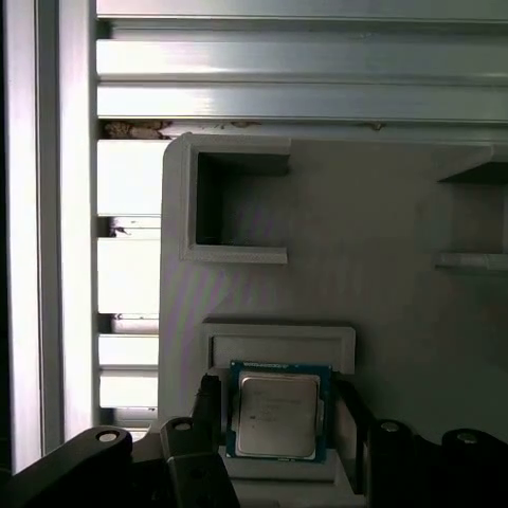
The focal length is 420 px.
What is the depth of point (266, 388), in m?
0.153
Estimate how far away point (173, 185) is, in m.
0.165
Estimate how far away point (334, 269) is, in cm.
16.5
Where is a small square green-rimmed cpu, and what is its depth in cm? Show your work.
Location: (278, 412)
Opposite edges: (230, 409), (327, 414)
Apparent size = √((327 - 230)² + (414 - 409)²) = 97 px
True size ≈ 3.6 cm
Depth = focal length · true size / apparent size = 420 · 3.6 / 97 = 15.6 cm
